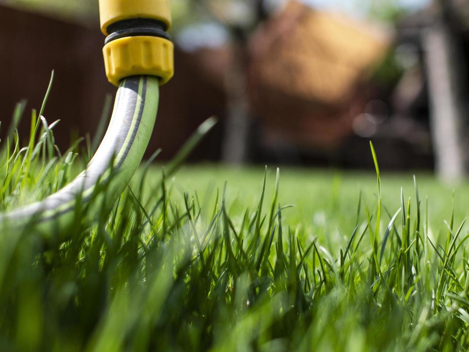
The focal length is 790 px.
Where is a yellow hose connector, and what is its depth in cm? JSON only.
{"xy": [135, 19], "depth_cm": 38.3}
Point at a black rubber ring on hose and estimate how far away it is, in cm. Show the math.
Position in the image: (136, 29)
Endpoints: (106, 30), (165, 28)
Apparent size = sqrt((165 - 106)^2 + (30 - 28)^2) = 59 px
Real size: about 2.9 cm
Depth = focal length * real size / apparent size = 790 * 2.9 / 59 = 38.8 cm
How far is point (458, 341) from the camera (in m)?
0.378
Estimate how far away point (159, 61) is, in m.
0.384
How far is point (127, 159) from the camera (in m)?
0.373
